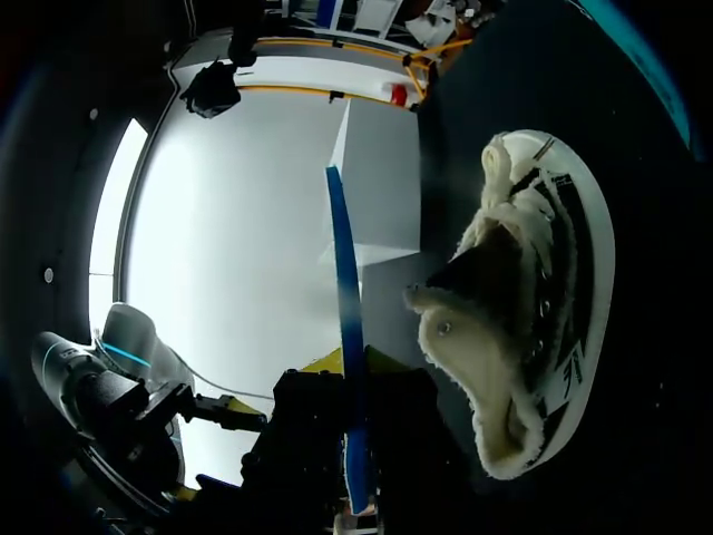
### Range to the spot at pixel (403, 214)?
Roughly 0.374 metres from the viewpoint.

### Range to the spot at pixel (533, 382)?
Roughly 0.068 metres from the viewpoint.

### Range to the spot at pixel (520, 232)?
Roughly 0.092 metres from the viewpoint.

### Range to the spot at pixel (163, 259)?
Roughly 1.269 metres from the viewpoint.

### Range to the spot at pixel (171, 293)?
Roughly 1.270 metres from the viewpoint.

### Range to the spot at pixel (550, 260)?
Roughly 0.084 metres from the viewpoint.

